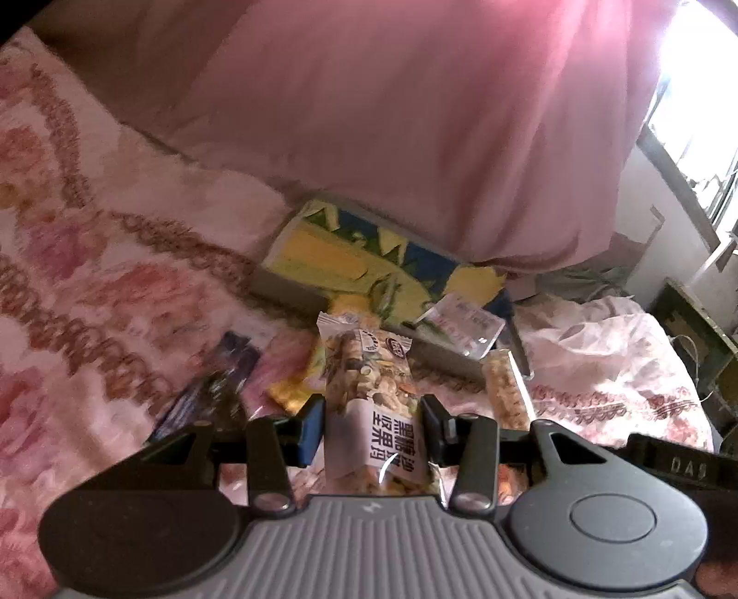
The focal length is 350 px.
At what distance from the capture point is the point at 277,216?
0.407 m

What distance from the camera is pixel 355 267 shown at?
452 mm

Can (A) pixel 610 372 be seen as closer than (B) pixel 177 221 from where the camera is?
No

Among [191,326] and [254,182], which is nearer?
[191,326]

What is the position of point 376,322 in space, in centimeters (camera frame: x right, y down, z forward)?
(0.2, 0.1, 32.3)

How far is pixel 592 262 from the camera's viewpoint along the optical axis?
79.4cm

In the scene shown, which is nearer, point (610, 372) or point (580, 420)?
point (580, 420)

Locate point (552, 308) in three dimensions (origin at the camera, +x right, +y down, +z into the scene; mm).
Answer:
(360, -27, 629)

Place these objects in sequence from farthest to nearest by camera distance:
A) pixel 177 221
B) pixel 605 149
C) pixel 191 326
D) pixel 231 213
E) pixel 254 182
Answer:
pixel 605 149 → pixel 254 182 → pixel 231 213 → pixel 177 221 → pixel 191 326

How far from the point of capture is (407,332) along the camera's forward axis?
0.348 meters

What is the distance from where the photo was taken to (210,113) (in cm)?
49.9

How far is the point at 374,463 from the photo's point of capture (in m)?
0.102

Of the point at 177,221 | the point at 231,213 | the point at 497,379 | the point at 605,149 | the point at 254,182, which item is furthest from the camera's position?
the point at 605,149

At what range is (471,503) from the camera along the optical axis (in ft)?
0.191

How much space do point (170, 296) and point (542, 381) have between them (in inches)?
19.02

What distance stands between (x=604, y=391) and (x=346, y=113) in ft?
2.156

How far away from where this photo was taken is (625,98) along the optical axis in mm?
438

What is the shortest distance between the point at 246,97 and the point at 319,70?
14.1cm

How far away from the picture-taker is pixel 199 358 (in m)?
0.243

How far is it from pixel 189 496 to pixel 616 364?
0.670 m

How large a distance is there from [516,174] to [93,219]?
0.614 meters

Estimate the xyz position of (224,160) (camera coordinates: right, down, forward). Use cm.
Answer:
(-24.5, -26.3, 47.9)

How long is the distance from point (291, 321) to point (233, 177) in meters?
0.232
